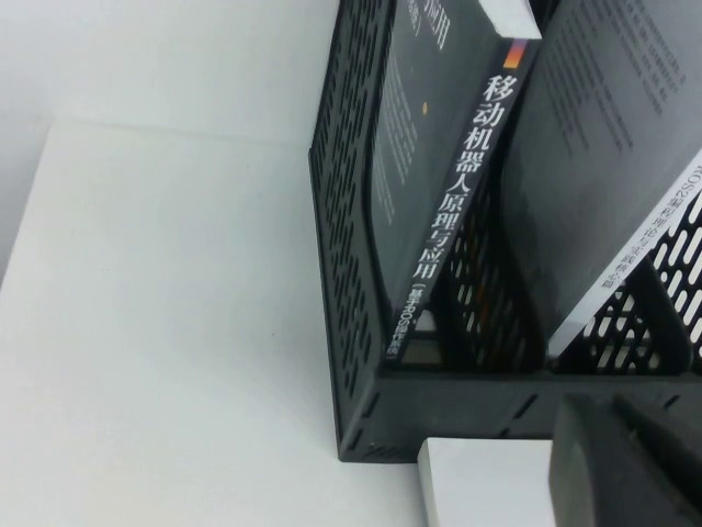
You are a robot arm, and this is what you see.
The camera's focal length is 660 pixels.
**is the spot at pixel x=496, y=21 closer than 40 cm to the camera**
yep

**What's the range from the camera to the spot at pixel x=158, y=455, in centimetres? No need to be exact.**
37 cm

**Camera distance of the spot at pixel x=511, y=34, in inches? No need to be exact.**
8 in

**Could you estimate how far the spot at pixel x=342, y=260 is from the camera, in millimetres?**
428 mm

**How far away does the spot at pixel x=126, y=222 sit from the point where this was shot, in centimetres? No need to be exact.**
48 cm

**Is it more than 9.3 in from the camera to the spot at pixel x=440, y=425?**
yep

